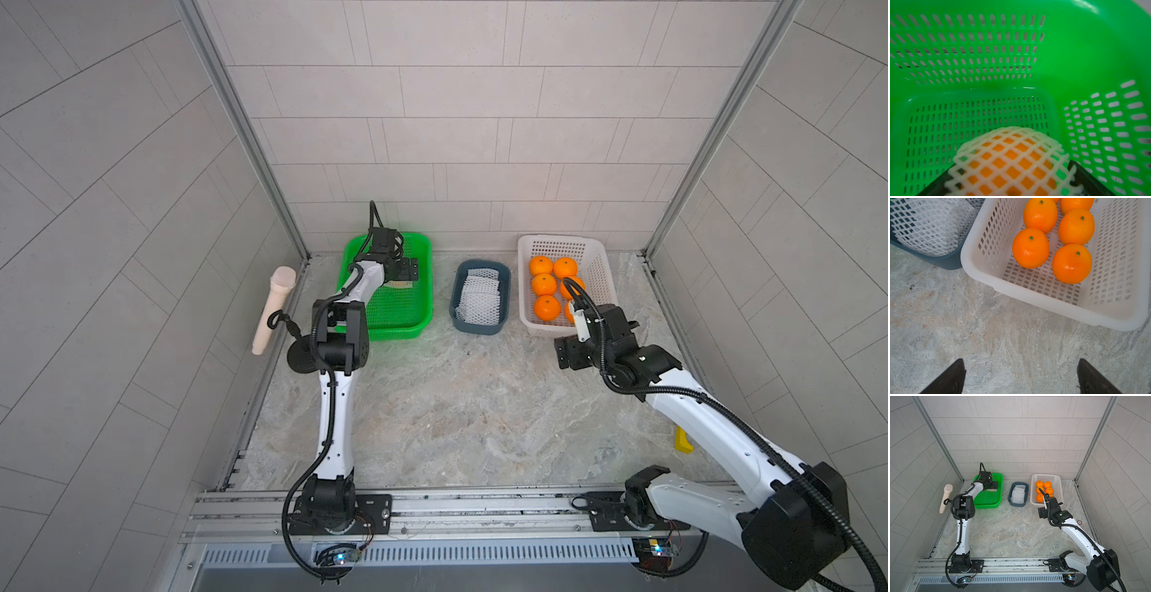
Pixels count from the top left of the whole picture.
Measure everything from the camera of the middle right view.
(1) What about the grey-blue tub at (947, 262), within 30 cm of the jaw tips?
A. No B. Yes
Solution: B.
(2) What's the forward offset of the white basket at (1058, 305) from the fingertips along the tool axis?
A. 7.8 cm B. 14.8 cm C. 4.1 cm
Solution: A.
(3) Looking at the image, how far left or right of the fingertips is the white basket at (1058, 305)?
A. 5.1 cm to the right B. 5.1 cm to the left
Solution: A.
